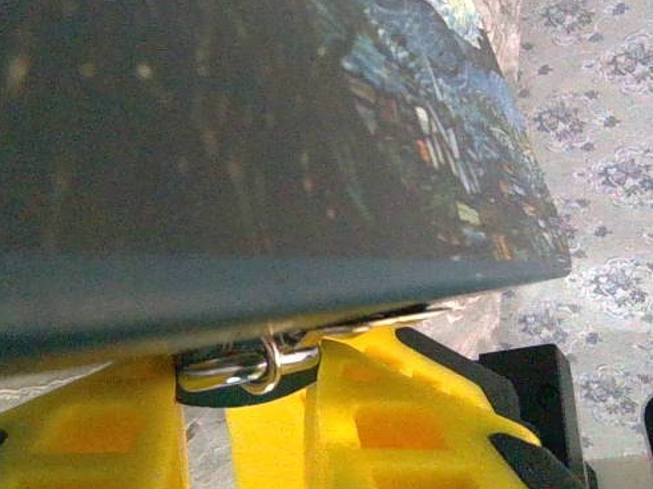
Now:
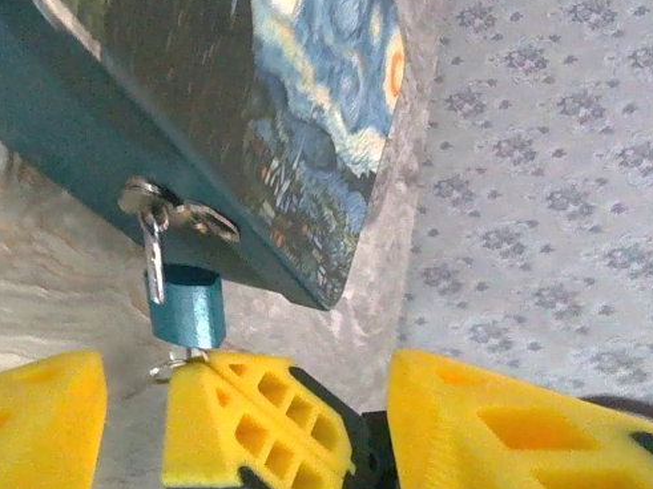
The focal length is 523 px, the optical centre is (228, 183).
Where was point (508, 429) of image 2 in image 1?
on the gripper
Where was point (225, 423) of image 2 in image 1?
out of view
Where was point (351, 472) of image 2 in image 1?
out of view
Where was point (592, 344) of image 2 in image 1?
out of view
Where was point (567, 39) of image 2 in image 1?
out of view
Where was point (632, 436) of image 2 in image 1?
on the gripper
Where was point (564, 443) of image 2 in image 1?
on the gripper
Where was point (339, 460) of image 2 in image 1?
out of view
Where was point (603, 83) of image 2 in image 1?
out of view
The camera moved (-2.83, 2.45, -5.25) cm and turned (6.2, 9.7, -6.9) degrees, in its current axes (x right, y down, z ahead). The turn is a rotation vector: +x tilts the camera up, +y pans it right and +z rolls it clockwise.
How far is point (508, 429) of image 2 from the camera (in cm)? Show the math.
Same point in image 1: it moves with the camera, so can't triangulate
Depth by eye ≈ 7.0 cm
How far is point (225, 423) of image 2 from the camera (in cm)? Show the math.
Same point in image 1: out of view, so can't triangulate
Depth by eye ≈ 14.5 cm
